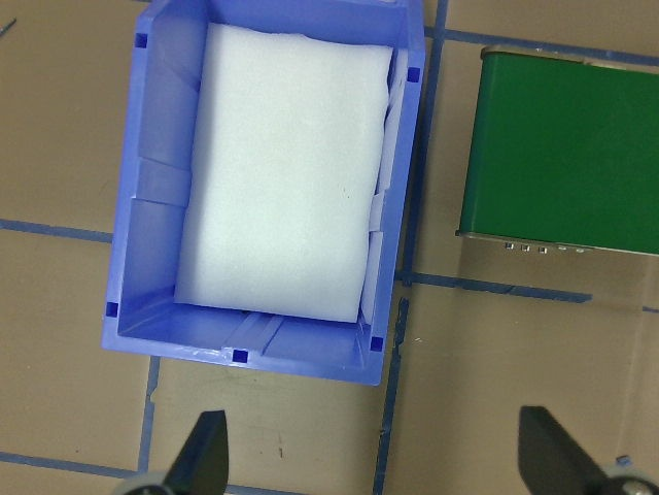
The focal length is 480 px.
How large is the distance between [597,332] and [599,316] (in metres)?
0.02

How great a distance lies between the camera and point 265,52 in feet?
1.41

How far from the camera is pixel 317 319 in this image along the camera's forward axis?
43.8 cm

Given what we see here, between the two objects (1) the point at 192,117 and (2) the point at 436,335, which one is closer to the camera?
(1) the point at 192,117

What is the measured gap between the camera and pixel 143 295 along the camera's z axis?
37.2cm

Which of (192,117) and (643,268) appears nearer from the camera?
(192,117)

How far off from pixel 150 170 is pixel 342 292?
0.19 meters

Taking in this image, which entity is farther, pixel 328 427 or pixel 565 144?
pixel 328 427

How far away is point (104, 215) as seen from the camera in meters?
0.47

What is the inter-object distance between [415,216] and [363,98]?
12.1 cm

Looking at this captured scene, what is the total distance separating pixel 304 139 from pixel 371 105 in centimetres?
6.7

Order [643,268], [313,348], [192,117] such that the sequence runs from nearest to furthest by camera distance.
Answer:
1. [313,348]
2. [192,117]
3. [643,268]

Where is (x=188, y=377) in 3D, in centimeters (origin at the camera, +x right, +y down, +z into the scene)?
(-14.5, 13.0, 47.7)

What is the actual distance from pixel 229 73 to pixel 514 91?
0.810 feet

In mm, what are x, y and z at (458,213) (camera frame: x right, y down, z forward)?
(122, -33, 464)

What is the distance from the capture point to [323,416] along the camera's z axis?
476 millimetres

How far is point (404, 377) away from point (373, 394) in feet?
0.11

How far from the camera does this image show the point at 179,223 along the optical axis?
0.42 meters

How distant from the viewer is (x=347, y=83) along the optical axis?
1.406ft

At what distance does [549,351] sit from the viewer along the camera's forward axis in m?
0.47

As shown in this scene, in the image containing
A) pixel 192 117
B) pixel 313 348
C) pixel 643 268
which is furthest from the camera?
pixel 643 268

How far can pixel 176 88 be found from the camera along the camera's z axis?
385 millimetres

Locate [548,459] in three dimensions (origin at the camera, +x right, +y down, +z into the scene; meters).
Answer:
(0.055, 0.054, 0.121)
